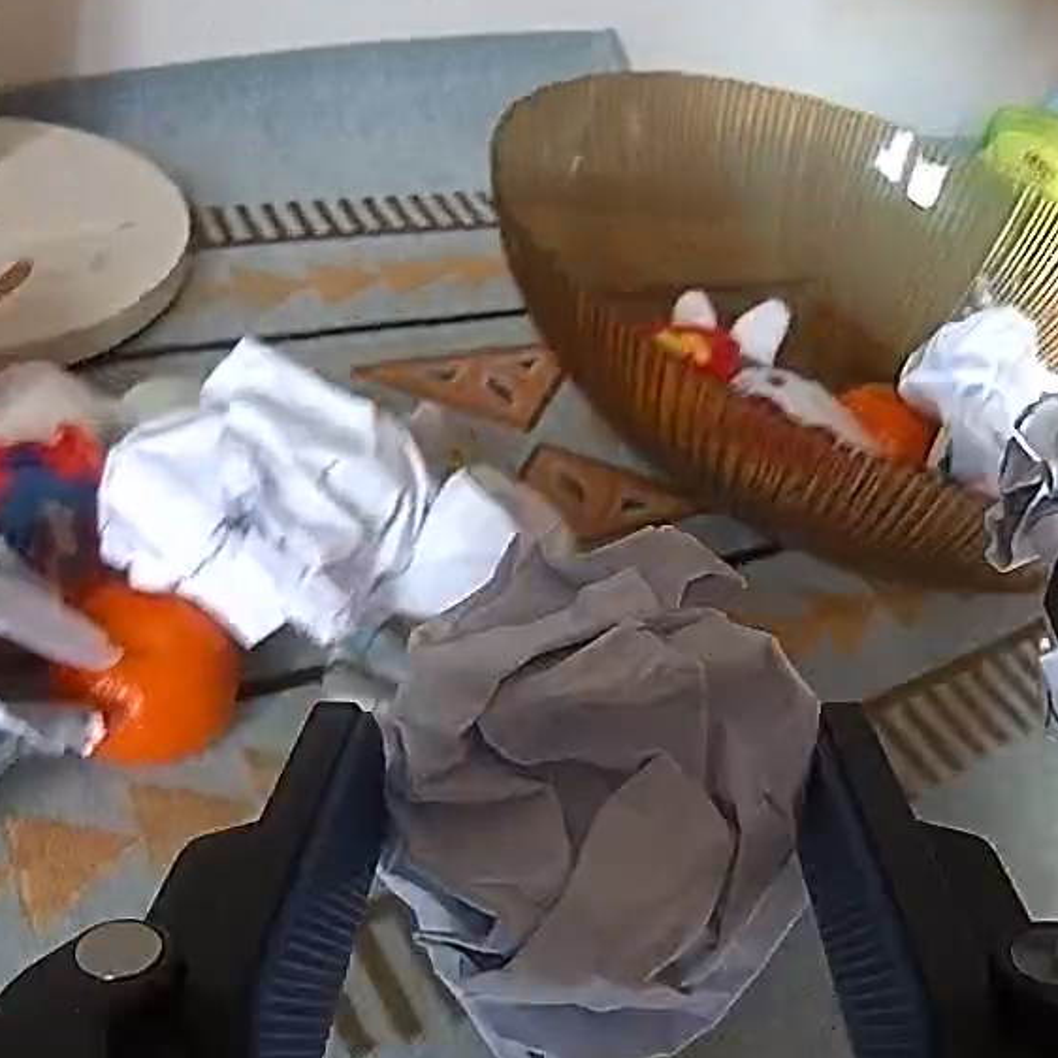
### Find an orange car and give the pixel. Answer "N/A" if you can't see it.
N/A

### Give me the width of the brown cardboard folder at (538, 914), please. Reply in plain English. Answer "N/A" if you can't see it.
N/A

### Find a grey crumpled paper ball. Give the pixel, then the depth in cm. Answer "N/A" if you can't see it.
(612, 780), 11.1 centimetres

